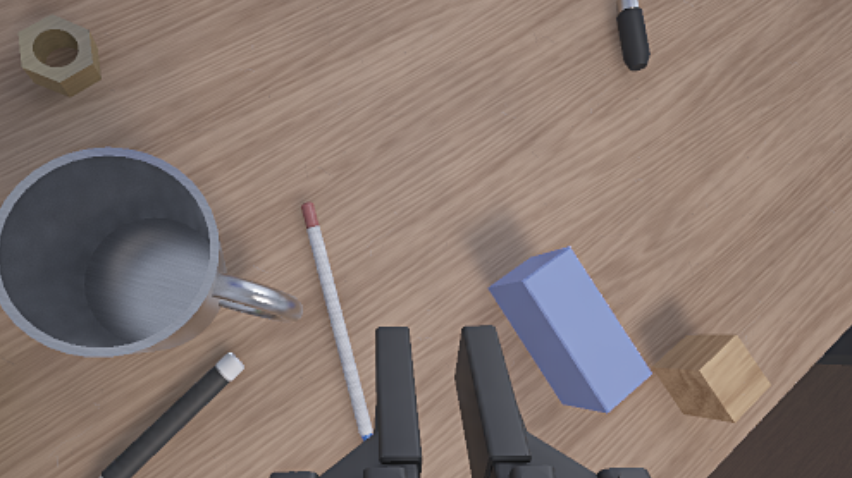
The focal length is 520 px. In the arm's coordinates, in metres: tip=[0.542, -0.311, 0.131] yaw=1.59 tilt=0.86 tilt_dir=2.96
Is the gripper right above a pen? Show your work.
Pen: pixel (336, 320)
Spot straight below the gripper: (319, 345)
Error right in the picture ≈ 0.008 m
Error up in the picture ≈ 0.013 m
Picture right, in the arm's axes = (cos(yaw), sin(yaw)) = (cos(1.59), sin(1.59)) = (-0.019, 1.000)
Picture up, in the arm's axes = (-sin(yaw), cos(yaw)) = (-1.000, -0.019)
Move = error right × picture right + error up × picture up = 0.008 × (-0.019, 1.000) + 0.013 × (-1.000, -0.019) = (-0.013, 0.008) m
Goal = tip + move = (0.542, -0.311) + (-0.013, 0.008) = (0.529, -0.303) m
Distance to move = √((-0.013)² + 0.008²) = 0.015 m
Lined up (within 0.02 m)? 0.015 < 0.02, so yes
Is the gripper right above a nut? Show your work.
Nut: pixel (52, 40)
Spot straight below the gripper: (319, 345)
Error right in the picture ≈ -0.141 m
Error up in the picture ≈ 0.157 m
Picture right, in the arm's axes = (cos(yaw), sin(yaw)) = (cos(1.59), sin(1.59)) = (-0.019, 1.000)
Picture up, in the arm's axes = (-sin(yaw), cos(yaw)) = (-1.000, -0.019)
Move = error right × picture right + error up × picture up = -0.141 × (-0.019, 1.000) + 0.157 × (-1.000, -0.019) = (-0.154, -0.144) m
Goal = tip + move = (0.542, -0.311) + (-0.154, -0.144) = (0.388, -0.455) m
Distance to move = √((-0.154)² + (-0.144)²) = 0.211 m
Lined up (within 0.02 m)? 0.211 ≥ 0.02, so no
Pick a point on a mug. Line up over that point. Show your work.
Mug: pixel (116, 257)
Spot straight below the gripper: (319, 345)
Error right in the picture ≈ -0.104 m
Error up in the picture ≈ 0.045 m
Picture right, in the arm's axes = (cos(yaw), sin(yaw)) = (cos(1.59), sin(1.59)) = (-0.019, 1.000)
Picture up, in the arm's axes = (-sin(yaw), cos(yaw)) = (-1.000, -0.019)
Move = error right × picture right + error up × picture up = -0.104 × (-0.019, 1.000) + 0.045 × (-1.000, -0.019) = (-0.043, -0.105) m
Goal = tip + move = (0.542, -0.311) + (-0.043, -0.105) = (0.499, -0.416) m
Distance to move = √((-0.043)² + (-0.105)²) = 0.113 m
Lined up to begin with (within 0.02 m)? 0.113 ≥ 0.02, so no
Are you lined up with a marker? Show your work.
Marker: pixel (159, 434)
Spot straight below the gripper: (319, 345)
Error right in the picture ≈ -0.078 m
Error up in the picture ≈ -0.040 m
Picture right, in the arm's axes = (cos(yaw), sin(yaw)) = (cos(1.59), sin(1.59)) = (-0.019, 1.000)
Picture up, in the arm's axes = (-sin(yaw), cos(yaw)) = (-1.000, -0.019)
Move = error right × picture right + error up × picture up = -0.078 × (-0.019, 1.000) + (-0.040) × (-1.000, -0.019) = (0.041, -0.077) m
Goal = tip + move = (0.542, -0.311) + (0.041, -0.077) = (0.583, -0.388) m
Distance to move = √(0.041² + (-0.077)²) = 0.087 m
Lined up (within 0.02 m)? 0.087 ≥ 0.02, so no
